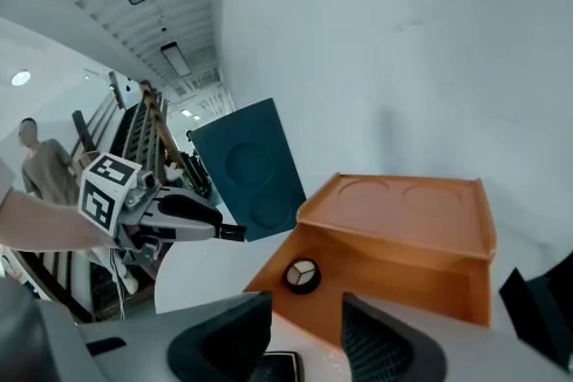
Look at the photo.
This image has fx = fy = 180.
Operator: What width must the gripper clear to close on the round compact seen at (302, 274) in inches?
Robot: 1.8 inches wide.
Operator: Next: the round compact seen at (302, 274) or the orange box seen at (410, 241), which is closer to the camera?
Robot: Should be the orange box.
